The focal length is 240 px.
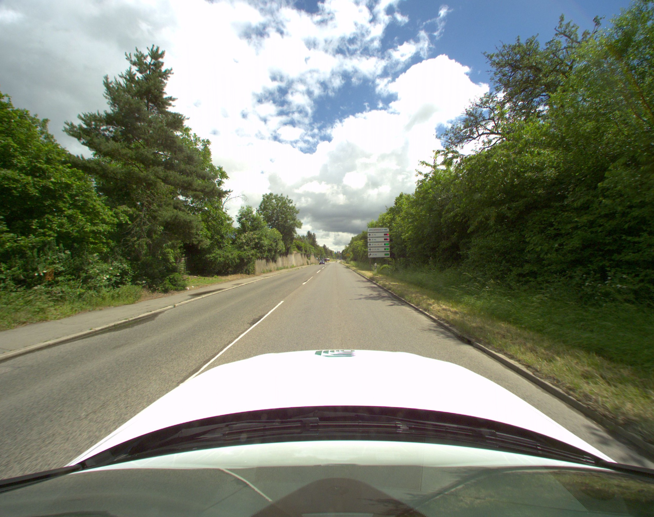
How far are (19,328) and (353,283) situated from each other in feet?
41.4

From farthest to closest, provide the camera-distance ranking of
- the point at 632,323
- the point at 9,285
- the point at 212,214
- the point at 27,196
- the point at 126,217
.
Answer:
the point at 212,214 → the point at 126,217 → the point at 27,196 → the point at 9,285 → the point at 632,323

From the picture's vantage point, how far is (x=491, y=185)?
8.24m

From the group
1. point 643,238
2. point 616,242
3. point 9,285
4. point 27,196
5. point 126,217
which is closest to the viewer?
point 643,238

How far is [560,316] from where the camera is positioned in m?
5.16

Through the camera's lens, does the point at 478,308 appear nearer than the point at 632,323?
No

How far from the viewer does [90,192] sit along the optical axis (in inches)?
363

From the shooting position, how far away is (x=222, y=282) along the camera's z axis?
18.2 meters

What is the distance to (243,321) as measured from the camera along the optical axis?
6.38 metres

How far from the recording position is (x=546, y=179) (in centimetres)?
704

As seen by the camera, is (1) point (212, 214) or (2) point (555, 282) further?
(1) point (212, 214)

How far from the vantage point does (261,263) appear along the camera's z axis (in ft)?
93.5

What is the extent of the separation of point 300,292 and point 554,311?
8.72 metres

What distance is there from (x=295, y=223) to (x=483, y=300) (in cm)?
3663

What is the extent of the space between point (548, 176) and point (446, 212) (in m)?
5.48

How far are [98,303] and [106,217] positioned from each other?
312cm

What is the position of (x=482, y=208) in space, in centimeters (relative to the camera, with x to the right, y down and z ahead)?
(582, -184, 944)

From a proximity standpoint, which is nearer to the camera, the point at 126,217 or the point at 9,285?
the point at 9,285

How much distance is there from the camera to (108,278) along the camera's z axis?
1068 centimetres

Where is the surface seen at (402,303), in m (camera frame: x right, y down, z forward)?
(2.39, 1.53, 8.20)

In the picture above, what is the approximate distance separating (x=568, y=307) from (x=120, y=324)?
37.4 ft

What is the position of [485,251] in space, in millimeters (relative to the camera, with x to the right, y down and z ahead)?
(5954, -228, 9451)

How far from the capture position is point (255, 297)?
10636 mm
